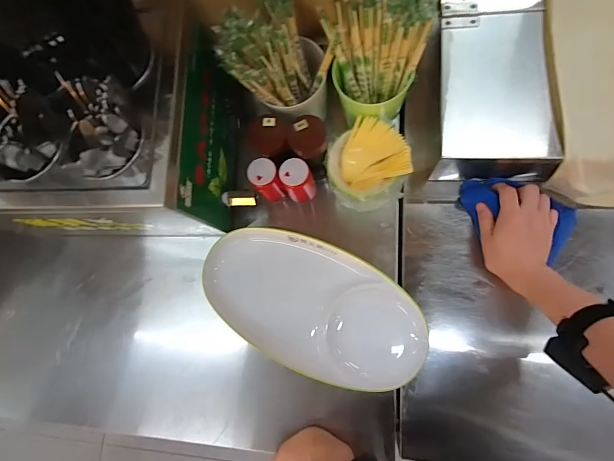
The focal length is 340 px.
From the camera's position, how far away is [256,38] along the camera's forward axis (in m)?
0.447

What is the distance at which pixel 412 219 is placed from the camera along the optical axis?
0.561m

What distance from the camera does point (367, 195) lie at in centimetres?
50.1

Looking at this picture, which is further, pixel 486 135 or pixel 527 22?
pixel 486 135

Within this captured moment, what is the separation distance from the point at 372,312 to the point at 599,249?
351 millimetres

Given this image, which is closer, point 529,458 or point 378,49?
point 378,49

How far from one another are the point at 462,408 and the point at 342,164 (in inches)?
16.77

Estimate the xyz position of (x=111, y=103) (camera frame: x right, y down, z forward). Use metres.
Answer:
(-0.202, -0.131, 0.350)

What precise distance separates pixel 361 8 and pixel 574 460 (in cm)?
68.1

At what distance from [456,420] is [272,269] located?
0.371 metres

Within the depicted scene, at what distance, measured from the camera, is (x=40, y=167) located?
422 mm

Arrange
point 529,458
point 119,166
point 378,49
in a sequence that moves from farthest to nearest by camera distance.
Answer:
point 529,458
point 378,49
point 119,166

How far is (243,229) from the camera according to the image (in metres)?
0.562

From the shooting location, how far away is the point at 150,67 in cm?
42.7

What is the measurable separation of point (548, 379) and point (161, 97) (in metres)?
0.665

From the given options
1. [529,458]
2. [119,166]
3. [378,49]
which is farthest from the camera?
[529,458]

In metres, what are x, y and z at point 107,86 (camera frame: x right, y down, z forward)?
(-0.211, -0.152, 0.357)

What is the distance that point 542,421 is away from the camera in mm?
499

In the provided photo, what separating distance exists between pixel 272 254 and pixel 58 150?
31.9 centimetres

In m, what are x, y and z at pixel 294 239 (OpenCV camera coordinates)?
(-0.021, 0.014, 0.560)

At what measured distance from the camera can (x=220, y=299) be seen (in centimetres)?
55.5

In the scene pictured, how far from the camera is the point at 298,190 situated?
55.0cm

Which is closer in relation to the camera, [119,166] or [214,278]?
[119,166]
